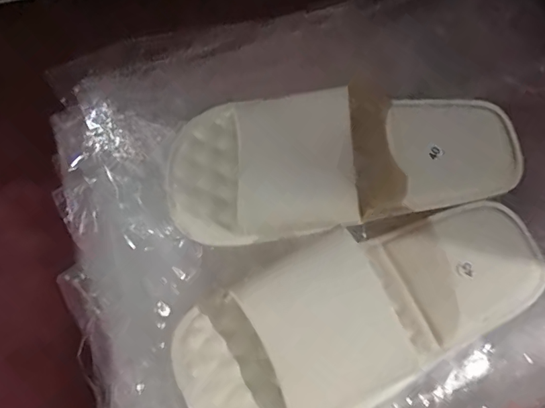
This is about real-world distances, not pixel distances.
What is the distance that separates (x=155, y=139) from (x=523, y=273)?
294 mm

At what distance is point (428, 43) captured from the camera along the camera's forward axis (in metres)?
0.399

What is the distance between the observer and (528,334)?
34.7 cm

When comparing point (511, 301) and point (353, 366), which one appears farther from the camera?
point (511, 301)

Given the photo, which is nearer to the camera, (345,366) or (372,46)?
(345,366)

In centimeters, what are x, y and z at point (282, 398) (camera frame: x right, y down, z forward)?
(0.6, 12.7, 31.2)

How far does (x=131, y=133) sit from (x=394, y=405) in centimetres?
26.9

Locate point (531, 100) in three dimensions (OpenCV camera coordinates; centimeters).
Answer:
(21.5, -8.6, 39.8)

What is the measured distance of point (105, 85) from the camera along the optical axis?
0.349 meters

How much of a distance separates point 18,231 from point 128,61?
6.63 inches

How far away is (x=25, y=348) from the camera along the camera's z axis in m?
0.382

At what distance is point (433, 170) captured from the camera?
14.66 inches

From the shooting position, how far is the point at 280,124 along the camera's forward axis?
345 mm

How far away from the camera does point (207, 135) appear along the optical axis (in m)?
0.372

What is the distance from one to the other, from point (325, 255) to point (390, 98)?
152mm

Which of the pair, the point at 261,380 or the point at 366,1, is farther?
the point at 366,1

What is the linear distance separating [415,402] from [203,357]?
0.148 metres

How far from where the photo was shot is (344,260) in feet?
1.071

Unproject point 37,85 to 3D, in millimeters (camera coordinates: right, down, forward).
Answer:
(-212, -107, 433)

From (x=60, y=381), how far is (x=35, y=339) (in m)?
0.040

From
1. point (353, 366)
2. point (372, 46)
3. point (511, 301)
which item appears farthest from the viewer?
point (372, 46)

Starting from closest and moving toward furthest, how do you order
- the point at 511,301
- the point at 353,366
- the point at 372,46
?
the point at 353,366 → the point at 511,301 → the point at 372,46

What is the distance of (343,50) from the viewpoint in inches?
15.12
